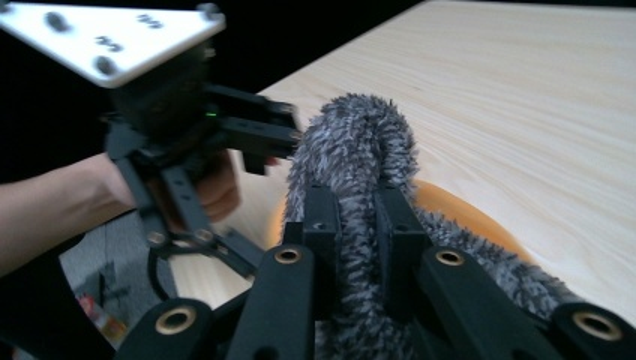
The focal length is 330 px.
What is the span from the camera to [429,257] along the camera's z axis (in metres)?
0.068

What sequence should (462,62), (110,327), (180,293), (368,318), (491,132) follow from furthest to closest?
1. (110,327)
2. (462,62)
3. (491,132)
4. (180,293)
5. (368,318)

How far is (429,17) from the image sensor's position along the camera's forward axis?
0.560 metres

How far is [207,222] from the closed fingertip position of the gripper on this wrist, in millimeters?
79

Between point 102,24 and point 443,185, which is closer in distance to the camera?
point 102,24

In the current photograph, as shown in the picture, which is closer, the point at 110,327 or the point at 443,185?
the point at 443,185

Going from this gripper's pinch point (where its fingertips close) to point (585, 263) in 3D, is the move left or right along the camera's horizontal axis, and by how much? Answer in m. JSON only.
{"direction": "right", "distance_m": 0.158}

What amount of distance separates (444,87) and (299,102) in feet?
0.640

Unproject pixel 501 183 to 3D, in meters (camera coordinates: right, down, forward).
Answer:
(0.149, 0.003, 0.262)

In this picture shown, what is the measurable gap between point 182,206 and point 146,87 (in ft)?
0.202

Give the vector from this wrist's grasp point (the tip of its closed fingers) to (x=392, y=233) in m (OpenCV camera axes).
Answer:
(0.007, 0.005, -0.041)

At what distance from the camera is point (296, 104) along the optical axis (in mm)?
467

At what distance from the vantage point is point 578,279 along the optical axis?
195 mm

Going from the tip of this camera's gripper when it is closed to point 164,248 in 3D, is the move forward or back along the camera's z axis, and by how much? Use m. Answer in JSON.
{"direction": "forward", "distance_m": 0.041}

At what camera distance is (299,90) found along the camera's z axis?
0.495 m

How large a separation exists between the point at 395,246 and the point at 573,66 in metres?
0.397

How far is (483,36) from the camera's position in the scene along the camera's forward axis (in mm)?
451

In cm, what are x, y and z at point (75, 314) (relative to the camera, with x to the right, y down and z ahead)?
(-30.2, 16.8, 40.4)

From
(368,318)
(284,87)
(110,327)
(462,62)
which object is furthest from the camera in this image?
(110,327)

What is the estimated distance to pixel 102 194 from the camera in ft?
0.800

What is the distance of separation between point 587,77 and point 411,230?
37.4cm

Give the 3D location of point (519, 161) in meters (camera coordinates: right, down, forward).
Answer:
(0.171, -0.016, 0.274)

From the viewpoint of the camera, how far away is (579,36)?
1.254 feet

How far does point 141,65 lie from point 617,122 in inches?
13.97

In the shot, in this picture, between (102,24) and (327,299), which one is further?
(102,24)

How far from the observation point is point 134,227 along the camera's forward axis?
58.85 inches

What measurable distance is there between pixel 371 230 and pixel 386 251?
12mm
